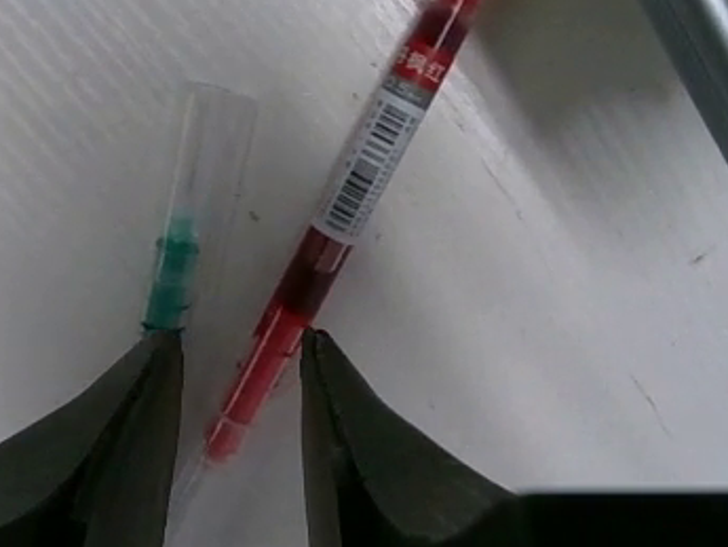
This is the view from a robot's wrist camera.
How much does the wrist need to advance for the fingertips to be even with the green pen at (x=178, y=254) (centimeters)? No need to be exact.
3 centimeters
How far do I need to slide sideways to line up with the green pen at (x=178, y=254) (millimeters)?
14 millimeters left
